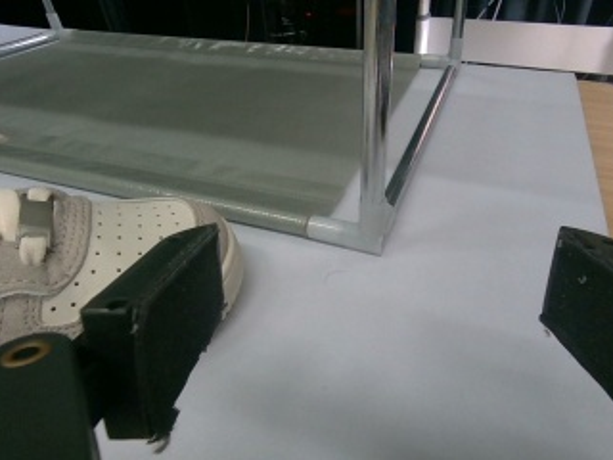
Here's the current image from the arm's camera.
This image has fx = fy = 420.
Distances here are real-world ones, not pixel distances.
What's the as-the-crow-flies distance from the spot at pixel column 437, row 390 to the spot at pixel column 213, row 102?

About 28 centimeters, straight-line.

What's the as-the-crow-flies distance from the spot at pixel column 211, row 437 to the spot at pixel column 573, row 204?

About 20 centimeters, straight-line.

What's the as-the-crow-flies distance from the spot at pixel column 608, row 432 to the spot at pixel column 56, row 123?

About 37 centimeters, straight-line.

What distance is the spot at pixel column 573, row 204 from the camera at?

It's 21 centimeters away.

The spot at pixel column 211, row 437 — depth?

Roughly 13 centimeters.

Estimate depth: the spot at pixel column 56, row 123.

Its depth is about 32 centimeters.

